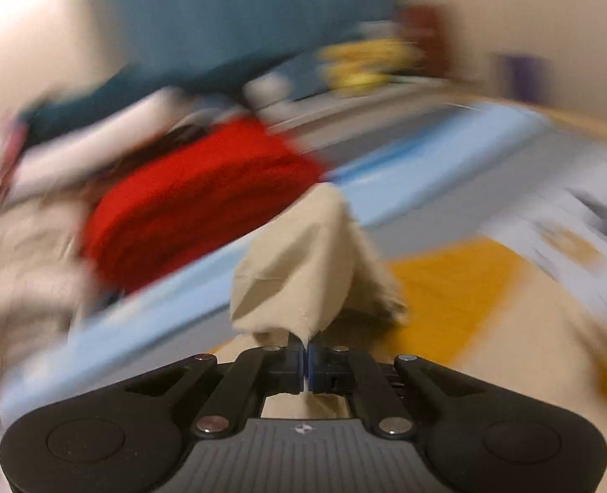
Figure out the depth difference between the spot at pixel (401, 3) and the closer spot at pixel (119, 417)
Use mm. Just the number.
1391
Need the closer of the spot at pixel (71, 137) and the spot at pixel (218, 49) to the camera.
spot at pixel (71, 137)
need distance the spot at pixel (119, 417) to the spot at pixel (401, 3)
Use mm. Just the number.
2207
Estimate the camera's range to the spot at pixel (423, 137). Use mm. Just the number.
855
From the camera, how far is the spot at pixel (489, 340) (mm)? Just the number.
293
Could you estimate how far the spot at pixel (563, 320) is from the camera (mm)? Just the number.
256
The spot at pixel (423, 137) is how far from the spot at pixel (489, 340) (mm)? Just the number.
727
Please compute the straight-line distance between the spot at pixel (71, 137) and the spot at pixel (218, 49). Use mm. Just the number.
1180
